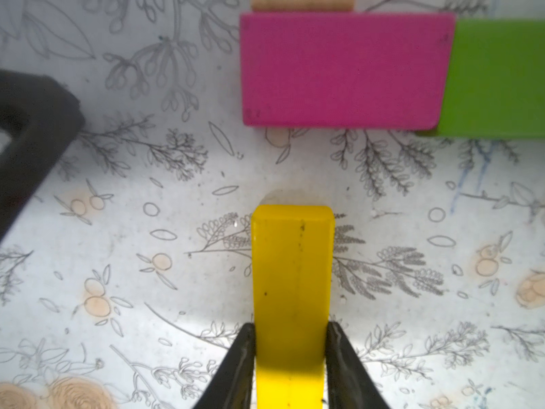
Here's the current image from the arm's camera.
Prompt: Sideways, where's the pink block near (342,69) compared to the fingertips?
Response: Right: 14 mm.

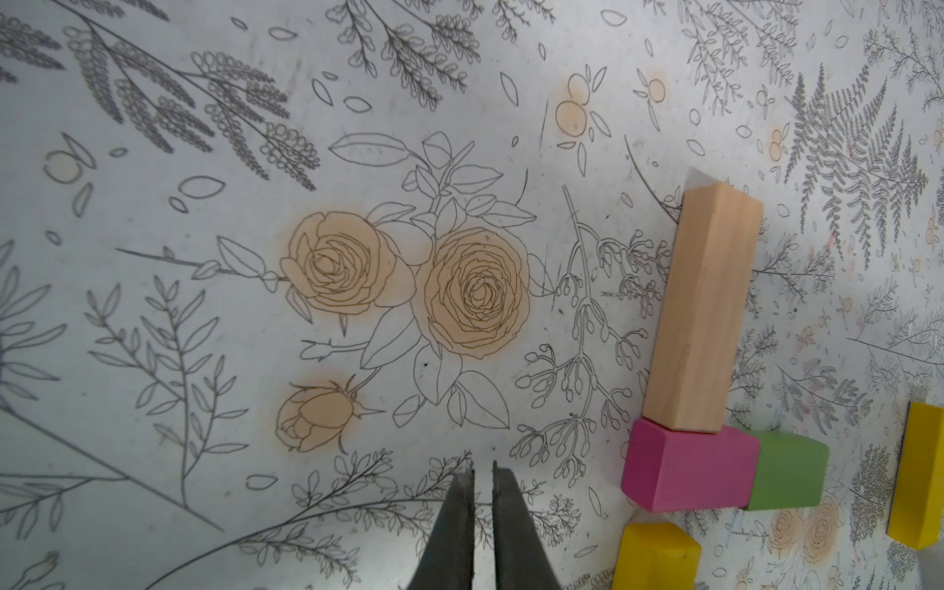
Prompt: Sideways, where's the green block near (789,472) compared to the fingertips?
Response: Right: 146 mm.

